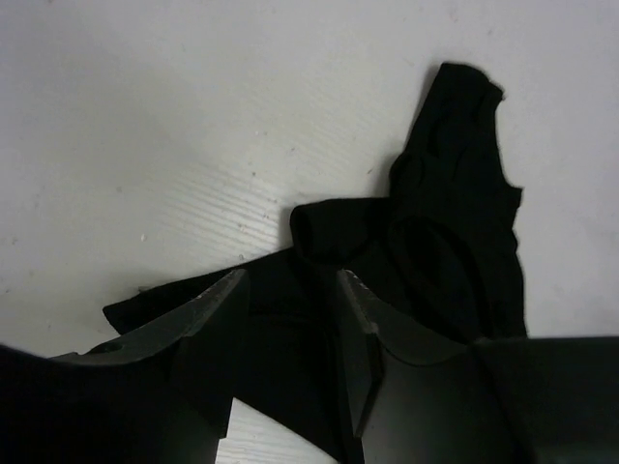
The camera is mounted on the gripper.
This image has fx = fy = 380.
The depth at pixel (307, 156) is 0.22 meters.
Measured in 3D, the distance from pixel (270, 194) to pixel (440, 36) is 0.18 meters.
In this image, the depth of pixel (215, 446) is roughly 0.10 meters.
Between pixel (440, 36) and pixel (144, 277), the one that lies farther from the camera is pixel (440, 36).
Comparing pixel (160, 412) and pixel (172, 264), the smaller distance from the camera belongs to pixel (160, 412).
